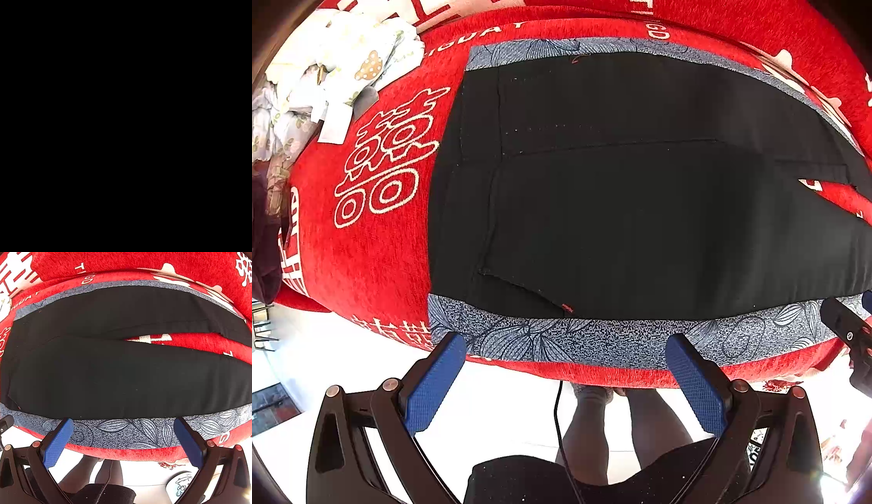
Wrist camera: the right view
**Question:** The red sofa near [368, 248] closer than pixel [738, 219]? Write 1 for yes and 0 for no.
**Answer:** 0

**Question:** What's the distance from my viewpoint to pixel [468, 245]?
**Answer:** about 19.3 centimetres

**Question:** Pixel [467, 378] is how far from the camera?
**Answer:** about 81.2 centimetres

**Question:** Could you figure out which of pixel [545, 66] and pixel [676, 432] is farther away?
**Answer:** pixel [676, 432]

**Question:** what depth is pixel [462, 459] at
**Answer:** about 81.5 centimetres

